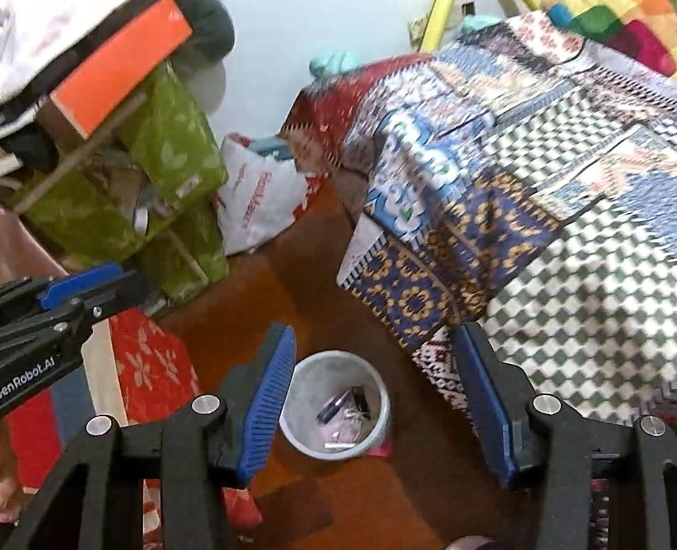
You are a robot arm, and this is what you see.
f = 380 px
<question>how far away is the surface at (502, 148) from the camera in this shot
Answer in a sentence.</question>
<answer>Seen from the camera, the surface at (502, 148) lies at a depth of 40.2 centimeters.</answer>
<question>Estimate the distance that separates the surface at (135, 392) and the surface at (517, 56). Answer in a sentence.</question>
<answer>The vector from the surface at (135, 392) to the surface at (517, 56) has a length of 88.3 centimeters.</answer>
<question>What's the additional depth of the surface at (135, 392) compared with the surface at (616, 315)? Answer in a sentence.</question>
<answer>Along the optical axis, the surface at (135, 392) is offset behind the surface at (616, 315) by 30.1 centimeters.</answer>
